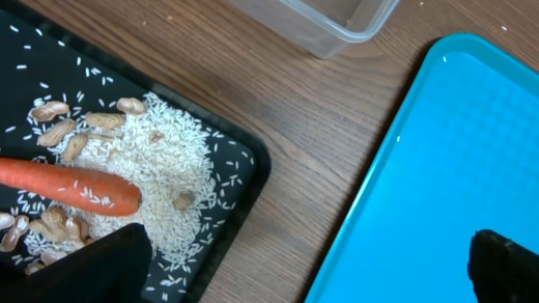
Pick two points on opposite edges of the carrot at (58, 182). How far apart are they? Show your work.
Real span ≈ 2.5 cm
Endpoints: (54, 199), (63, 166)
Span in pixels = √((63 − 54)² + (199 − 166)²) = 34 px
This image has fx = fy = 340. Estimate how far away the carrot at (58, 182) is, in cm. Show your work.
Distance = focal length × real span / span in pixels = 340 × 2.5 / 34 = 25.0 cm
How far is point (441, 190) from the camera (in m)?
0.33
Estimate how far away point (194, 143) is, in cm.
28.7
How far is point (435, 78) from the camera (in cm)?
34.2
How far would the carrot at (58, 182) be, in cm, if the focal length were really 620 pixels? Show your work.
Distance = focal length × real span / span in pixels = 620 × 2.5 / 34 = 45.6 cm
